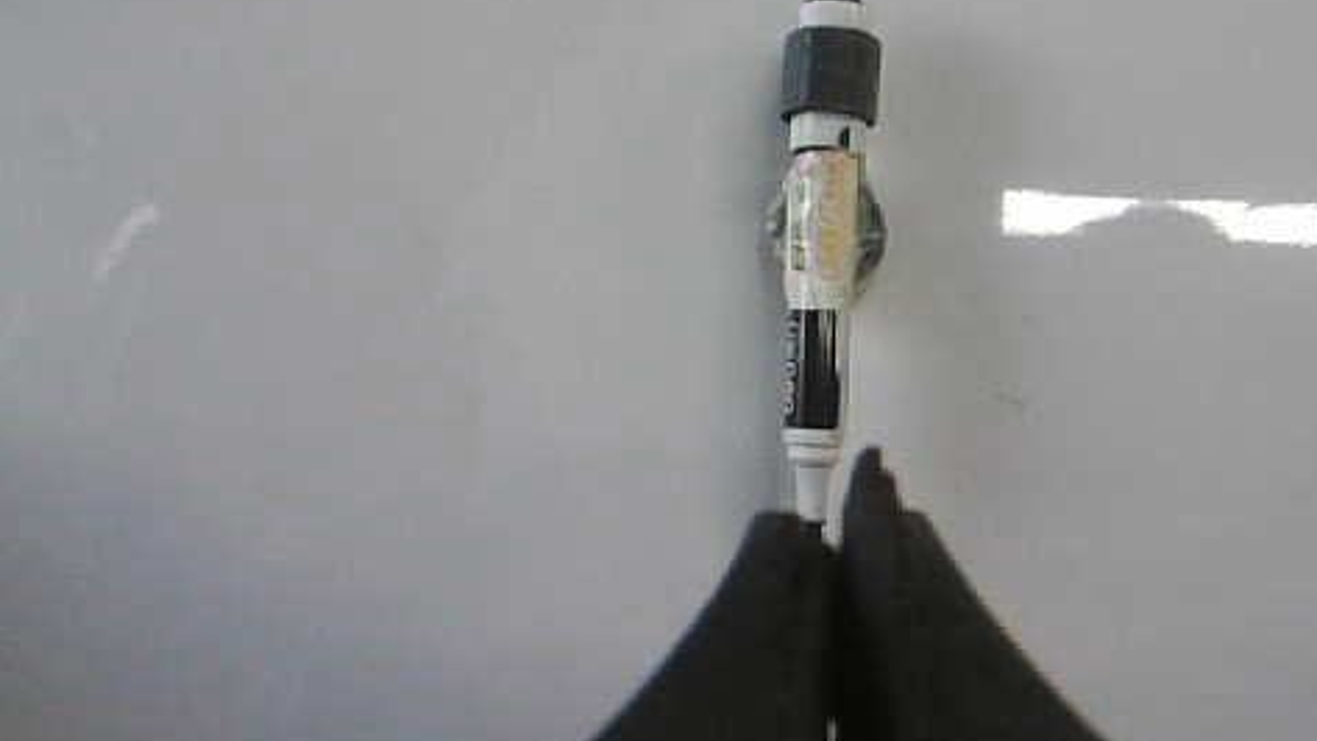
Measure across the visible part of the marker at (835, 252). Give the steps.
True span: about 2.7 cm
Endpoints: (778, 252), (881, 252)
Span in pixels = 881 - 778 = 103 px
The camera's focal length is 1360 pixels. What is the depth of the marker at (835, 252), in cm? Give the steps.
Distance = focal length * true span / span in pixels = 1360 * 2.7 / 103 = 35.7 cm
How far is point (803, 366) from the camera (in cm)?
32.8
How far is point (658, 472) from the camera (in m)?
0.352
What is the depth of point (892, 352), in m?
0.352
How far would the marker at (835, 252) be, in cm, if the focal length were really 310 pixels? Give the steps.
Distance = focal length * true span / span in pixels = 310 * 2.7 / 103 = 8.1 cm
